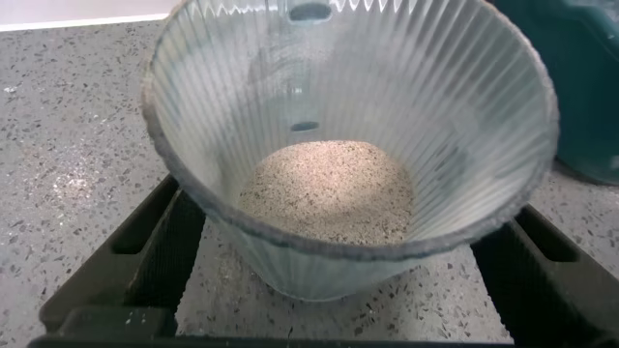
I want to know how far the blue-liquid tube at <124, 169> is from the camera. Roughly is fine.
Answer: No blue-liquid tube in view, so I can't say.
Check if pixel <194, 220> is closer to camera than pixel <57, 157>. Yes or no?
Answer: Yes.
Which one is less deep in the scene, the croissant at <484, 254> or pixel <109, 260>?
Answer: The camera can't see the croissant from here.
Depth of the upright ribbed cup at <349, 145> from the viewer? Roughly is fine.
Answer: Its depth is about 180 mm.
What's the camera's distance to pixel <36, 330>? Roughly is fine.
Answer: The depth is 130 mm.
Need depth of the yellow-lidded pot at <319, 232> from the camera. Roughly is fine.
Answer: I can't find the yellow-lidded pot in this picture.
